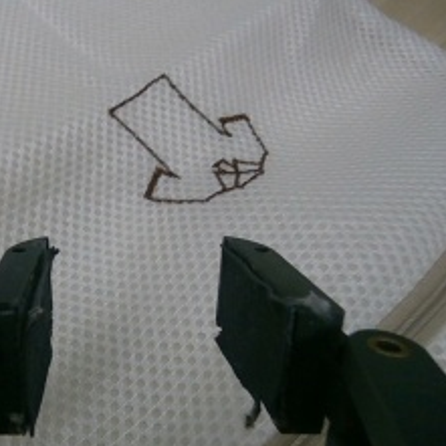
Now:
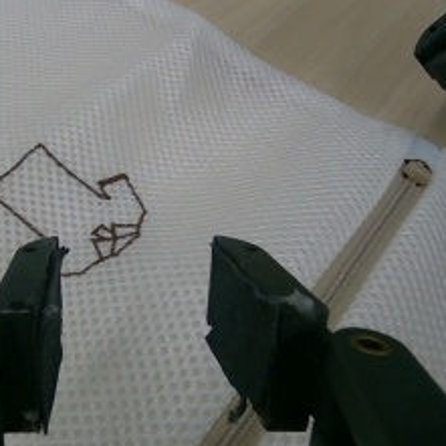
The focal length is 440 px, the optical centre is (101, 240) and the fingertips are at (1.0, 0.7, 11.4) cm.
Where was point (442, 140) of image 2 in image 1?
out of view
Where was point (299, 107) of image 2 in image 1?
[430, 69]
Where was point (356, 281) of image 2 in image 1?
out of view
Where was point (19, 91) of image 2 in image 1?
[140, 24]
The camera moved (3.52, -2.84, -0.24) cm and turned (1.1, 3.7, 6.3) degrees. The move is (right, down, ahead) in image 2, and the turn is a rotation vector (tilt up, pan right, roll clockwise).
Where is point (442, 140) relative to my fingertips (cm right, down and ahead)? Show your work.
Same point in image 1: out of view, so can't triangulate
Depth ≈ 23.3 cm
Right of the camera ≈ 18.3 cm
Down from the camera ≈ -5.4 cm
From the fingertips = (right, down, depth) - fingertips = (18.3, -5.4, 23.3) - (1.0, 0.7, 11.4) = (17.3, -6.1, 11.9) cm
Between the fingers? no
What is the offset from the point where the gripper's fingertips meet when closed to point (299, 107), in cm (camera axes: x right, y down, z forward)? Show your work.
Same point in image 1: (430, 69)
Lens distortion: small
Without the rotation = (430, 69) rotated by (-1.1, -3.7, -6.3) degrees = (367, 54)
Parallax in x = 367 - 299 = 68 px
Pixels from centre = 367 - 101 = 266 px
Depth = (focal length * move right - pixels from centre * move ahead) / parallax = (440 * 3.52 - 266 * (-0.24)) / 68 = (1548.8 - (-63.84)) / 68 = 1612.64 / 68 = 23.7 cm
Right of the camera = (x - centre x) * depth / focal length = (299 - 101) * 23.7 / 440 = 10.7 cm
Down from the camera = (y - centre y) * depth / focal length = (107 - 240) * 23.7 / 440 = -7.2 cm
From the fingertips = (right, down, depth) - fingertips = (10.7, -7.2, 23.7) - (1.0, 0.7, 11.4) = (9.7, -7.9, 12.3) cm
Between the fingers? no
